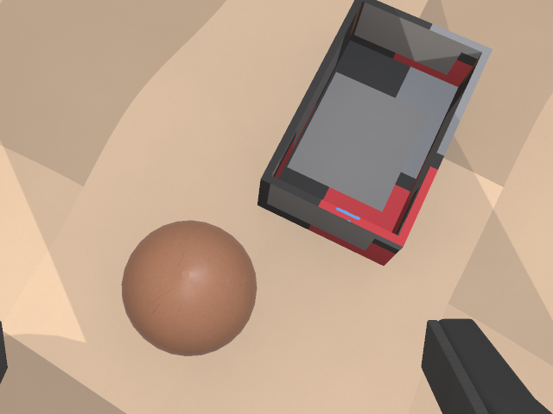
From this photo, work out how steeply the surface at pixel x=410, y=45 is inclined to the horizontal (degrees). about 90°
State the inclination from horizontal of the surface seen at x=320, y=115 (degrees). about 0°
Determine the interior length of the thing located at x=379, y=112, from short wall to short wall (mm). about 61 mm
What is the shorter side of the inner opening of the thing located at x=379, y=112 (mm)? about 37 mm
